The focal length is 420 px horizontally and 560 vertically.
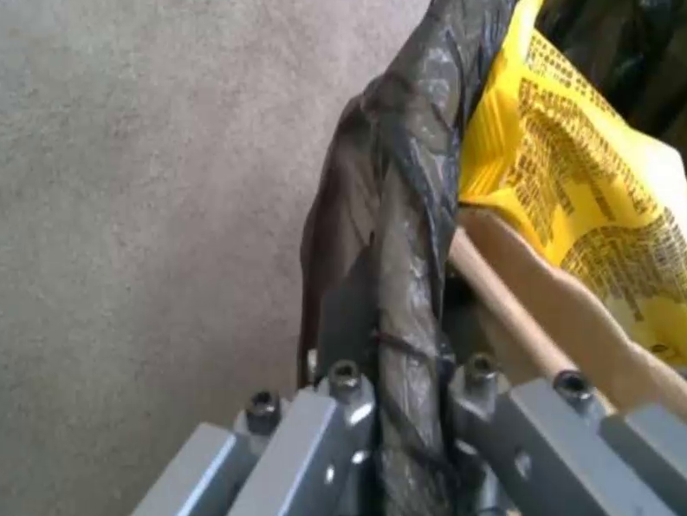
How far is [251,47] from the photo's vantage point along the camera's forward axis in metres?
0.49

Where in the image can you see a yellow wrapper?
(605, 202)

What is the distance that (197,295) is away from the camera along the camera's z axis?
408 mm

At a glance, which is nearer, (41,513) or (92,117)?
(41,513)

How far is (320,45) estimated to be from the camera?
527mm

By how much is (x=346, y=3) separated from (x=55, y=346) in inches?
17.36

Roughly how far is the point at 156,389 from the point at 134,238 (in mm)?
107

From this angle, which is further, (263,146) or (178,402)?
(263,146)

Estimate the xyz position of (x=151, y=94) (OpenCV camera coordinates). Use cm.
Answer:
(-19.4, -12.4, 43.1)

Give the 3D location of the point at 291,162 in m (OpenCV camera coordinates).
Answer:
(-0.058, -0.079, 0.476)

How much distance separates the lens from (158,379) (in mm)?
385

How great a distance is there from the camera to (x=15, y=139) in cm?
38.0

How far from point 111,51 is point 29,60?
0.07 meters

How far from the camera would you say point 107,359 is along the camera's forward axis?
1.232 ft

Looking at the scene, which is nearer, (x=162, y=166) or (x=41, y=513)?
(x=41, y=513)

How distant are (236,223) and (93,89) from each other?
0.536ft

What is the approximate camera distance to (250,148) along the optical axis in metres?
0.46

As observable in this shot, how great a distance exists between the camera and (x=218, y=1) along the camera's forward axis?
1.582 feet
